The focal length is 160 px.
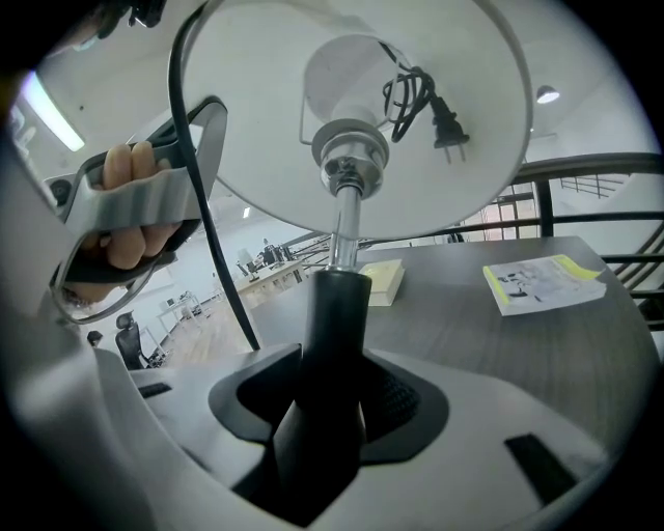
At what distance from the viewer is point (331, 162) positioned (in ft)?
0.32

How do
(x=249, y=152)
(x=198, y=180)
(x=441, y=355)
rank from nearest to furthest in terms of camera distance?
(x=198, y=180)
(x=249, y=152)
(x=441, y=355)

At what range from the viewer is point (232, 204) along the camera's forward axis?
4.27 metres

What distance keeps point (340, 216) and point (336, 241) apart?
0.054ft

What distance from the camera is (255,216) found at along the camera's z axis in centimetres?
470.5

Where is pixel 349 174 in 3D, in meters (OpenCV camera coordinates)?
(0.011, -0.060, 0.096)

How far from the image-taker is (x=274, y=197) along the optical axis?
145 mm

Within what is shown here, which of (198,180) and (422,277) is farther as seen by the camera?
(422,277)

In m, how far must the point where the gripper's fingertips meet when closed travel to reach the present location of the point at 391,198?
0.14

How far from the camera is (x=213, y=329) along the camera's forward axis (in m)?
2.66

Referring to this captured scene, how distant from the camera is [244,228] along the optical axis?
4.54 metres

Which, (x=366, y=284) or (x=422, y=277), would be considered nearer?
(x=366, y=284)

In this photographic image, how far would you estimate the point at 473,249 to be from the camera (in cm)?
48.6

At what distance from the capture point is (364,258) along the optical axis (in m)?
0.90

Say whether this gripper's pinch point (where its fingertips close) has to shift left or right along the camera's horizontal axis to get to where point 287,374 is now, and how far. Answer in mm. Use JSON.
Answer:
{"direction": "left", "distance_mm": 19}

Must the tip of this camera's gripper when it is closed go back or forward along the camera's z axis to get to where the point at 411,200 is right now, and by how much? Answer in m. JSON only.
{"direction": "forward", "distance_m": 0.037}

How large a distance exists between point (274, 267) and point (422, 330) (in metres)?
2.02

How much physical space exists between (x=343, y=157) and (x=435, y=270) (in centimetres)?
51.6

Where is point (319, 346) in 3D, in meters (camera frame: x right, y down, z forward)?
(-0.008, 0.045, 0.081)

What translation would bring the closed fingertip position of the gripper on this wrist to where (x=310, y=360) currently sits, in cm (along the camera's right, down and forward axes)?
(-0.6, 0.2, -2.5)

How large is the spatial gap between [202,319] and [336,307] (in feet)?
16.96

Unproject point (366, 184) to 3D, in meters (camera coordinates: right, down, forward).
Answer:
(0.023, -0.056, 0.100)

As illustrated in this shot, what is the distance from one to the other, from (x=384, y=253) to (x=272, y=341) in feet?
2.31

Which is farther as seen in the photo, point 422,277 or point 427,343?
point 422,277

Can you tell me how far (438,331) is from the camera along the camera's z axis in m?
0.26

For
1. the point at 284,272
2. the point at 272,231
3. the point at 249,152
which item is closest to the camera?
the point at 249,152

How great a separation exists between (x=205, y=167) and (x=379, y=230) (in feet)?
0.50
